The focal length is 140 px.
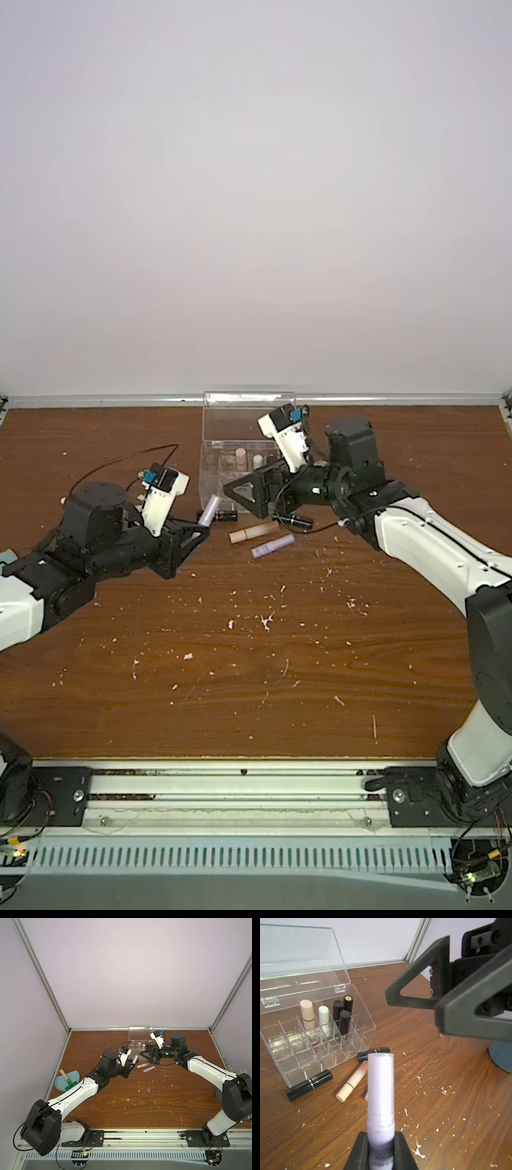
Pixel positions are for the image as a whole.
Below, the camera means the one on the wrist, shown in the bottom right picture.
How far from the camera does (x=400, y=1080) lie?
0.32 m

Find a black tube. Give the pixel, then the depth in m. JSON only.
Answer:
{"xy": [309, 1084], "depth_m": 0.233}

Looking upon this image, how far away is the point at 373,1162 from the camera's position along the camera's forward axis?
7.6 centimetres

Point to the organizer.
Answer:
[299,1068]

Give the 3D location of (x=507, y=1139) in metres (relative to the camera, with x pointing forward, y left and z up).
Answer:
(0.326, -0.280, -0.205)

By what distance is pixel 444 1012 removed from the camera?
6.7 cm

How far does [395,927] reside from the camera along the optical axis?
0.57m

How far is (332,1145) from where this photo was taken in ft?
0.69

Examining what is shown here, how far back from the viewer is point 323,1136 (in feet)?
0.70

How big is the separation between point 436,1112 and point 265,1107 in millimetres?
319

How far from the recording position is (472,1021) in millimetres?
69

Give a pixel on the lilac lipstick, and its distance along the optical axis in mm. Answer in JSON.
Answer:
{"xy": [381, 1088], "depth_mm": 82}

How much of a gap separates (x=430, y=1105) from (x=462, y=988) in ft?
0.95

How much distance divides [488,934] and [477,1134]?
342 millimetres

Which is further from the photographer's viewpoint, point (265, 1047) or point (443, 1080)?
point (443, 1080)

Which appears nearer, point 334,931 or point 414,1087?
point 414,1087

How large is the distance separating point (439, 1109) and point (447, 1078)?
0.09m

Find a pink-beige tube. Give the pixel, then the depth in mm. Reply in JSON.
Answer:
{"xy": [307, 1013], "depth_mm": 240}

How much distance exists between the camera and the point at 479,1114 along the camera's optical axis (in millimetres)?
337

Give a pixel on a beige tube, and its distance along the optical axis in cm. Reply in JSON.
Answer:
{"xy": [351, 1084], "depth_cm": 25.7}

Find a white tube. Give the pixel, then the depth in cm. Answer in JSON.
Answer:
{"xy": [324, 1016], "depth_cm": 27.1}

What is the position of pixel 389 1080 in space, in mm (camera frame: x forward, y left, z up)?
(84, -2, -21)

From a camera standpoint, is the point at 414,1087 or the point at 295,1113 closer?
the point at 295,1113
